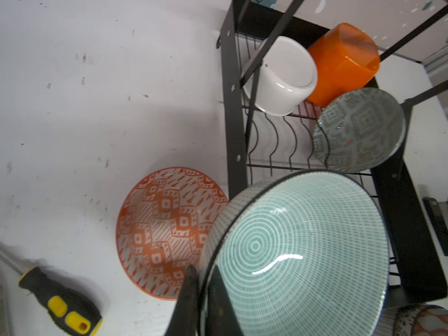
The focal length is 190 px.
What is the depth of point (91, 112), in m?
0.253
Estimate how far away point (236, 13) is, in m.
0.291
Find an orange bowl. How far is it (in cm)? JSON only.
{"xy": [173, 205], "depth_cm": 23.7}
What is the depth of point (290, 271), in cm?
13.6
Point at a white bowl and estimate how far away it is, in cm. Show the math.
Pixel: (287, 78)
Edges: (269, 113), (302, 46)
Size in the image = √((302 − 269)² + (113 − 46)²) = 75 px
Actual size ≈ 10.9 cm
Depth = focal length × actual size ÷ size in the image = 190 × 10.9 ÷ 75 = 27.6 cm
